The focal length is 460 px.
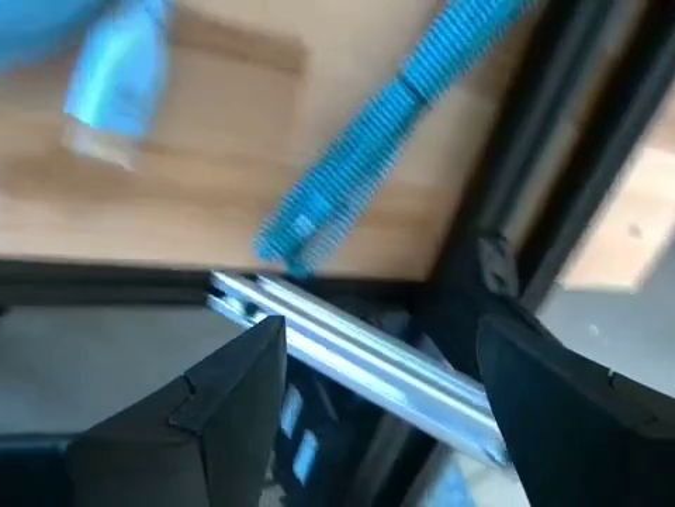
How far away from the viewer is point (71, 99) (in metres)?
0.156

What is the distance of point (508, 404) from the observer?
0.089 metres

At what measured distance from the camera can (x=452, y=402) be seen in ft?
0.637

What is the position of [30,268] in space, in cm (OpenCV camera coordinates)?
(-12.4, 0.6, 18.5)

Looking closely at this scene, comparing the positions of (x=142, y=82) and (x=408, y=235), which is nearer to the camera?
(x=142, y=82)

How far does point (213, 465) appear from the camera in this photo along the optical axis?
0.062 metres

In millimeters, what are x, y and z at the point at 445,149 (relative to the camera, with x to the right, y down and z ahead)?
(52, -50, 220)

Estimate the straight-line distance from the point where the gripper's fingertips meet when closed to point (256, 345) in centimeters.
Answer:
3.6

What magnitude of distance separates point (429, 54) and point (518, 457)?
0.153 metres

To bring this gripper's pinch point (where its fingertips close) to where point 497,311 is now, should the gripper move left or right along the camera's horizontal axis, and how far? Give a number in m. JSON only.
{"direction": "right", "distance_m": 0.068}

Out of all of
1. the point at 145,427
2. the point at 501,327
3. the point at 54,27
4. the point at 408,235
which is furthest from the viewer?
the point at 408,235

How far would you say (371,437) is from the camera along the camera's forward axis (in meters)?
0.326

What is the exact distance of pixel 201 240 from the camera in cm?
20.4

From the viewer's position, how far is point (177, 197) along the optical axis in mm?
188

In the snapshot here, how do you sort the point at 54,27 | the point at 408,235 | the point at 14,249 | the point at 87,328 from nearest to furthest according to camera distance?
1. the point at 54,27
2. the point at 14,249
3. the point at 87,328
4. the point at 408,235

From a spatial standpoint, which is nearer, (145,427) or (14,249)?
(145,427)

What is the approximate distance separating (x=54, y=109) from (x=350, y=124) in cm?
11.0

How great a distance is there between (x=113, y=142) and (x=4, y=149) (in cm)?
3.6

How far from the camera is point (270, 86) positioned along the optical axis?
0.578ft

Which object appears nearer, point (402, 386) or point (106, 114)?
point (106, 114)

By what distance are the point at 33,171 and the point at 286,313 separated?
0.115 m

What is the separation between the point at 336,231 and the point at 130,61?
0.359 feet

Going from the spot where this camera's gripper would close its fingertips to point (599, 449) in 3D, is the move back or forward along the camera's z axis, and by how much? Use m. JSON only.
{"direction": "back", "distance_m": 0.046}

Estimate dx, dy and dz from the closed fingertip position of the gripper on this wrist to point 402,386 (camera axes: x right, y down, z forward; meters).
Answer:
(0.016, 0.040, 0.090)

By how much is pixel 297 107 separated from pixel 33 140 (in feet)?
0.312

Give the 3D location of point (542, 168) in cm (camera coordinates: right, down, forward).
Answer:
(10.4, -4.3, 22.9)

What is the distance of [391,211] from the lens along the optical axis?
23.1 cm
